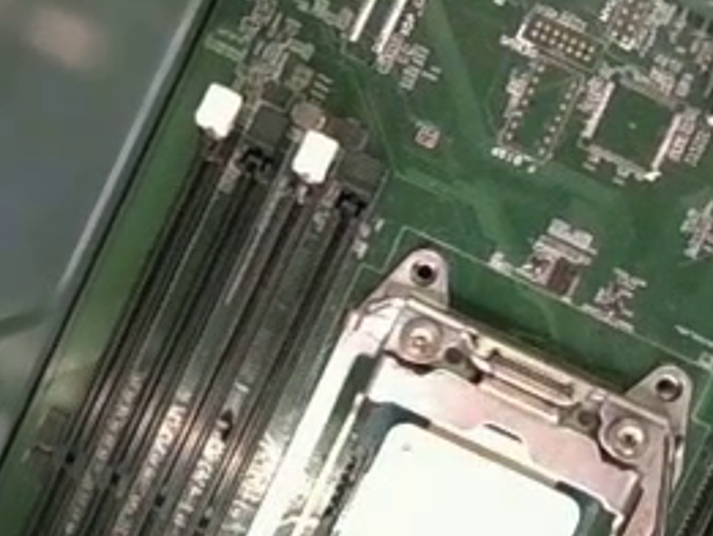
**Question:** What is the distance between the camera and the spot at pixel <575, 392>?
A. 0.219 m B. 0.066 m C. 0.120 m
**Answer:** A.

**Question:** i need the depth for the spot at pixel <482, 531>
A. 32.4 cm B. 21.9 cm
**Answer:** B.

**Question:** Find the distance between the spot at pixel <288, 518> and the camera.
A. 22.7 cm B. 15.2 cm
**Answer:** A.

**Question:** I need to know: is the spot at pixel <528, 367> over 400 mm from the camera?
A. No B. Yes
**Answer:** A.

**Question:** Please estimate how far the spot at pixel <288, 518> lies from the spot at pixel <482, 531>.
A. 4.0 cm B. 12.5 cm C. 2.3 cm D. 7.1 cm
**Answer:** A.

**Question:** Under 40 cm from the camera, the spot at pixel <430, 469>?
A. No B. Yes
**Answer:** B.

